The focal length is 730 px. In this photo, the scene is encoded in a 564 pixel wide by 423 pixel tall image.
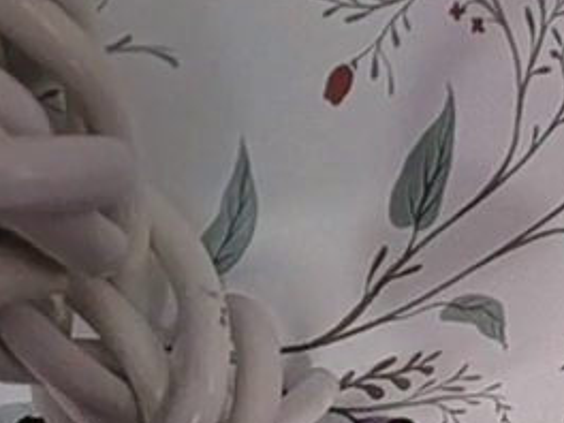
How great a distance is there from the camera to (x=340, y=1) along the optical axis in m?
0.139

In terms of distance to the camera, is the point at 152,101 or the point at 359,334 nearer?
the point at 152,101

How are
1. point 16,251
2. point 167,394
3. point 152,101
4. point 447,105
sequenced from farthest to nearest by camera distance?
point 447,105, point 152,101, point 167,394, point 16,251

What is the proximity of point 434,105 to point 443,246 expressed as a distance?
3.3 centimetres

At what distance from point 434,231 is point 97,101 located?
9.7 cm

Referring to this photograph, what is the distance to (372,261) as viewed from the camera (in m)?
0.160

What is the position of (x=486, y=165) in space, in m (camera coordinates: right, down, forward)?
(0.047, -0.010, 0.165)

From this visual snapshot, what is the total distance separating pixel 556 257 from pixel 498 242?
22 millimetres

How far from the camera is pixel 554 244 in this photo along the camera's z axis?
18.2 cm

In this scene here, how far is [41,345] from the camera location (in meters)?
0.091

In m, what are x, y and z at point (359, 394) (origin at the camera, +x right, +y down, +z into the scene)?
(0.019, 0.044, 0.170)

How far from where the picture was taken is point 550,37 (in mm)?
162

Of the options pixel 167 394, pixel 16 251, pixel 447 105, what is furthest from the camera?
pixel 447 105

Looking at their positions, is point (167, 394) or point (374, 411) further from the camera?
point (374, 411)

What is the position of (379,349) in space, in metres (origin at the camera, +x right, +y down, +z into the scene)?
(0.023, 0.032, 0.168)

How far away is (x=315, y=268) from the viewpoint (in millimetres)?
154

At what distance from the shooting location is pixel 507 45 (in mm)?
158

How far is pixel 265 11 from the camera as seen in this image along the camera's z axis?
13.3 cm

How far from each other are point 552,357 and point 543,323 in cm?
1.3

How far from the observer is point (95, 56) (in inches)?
3.39

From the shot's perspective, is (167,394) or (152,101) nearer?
(167,394)

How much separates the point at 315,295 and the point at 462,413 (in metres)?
0.062

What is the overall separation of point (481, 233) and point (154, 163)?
0.081 metres
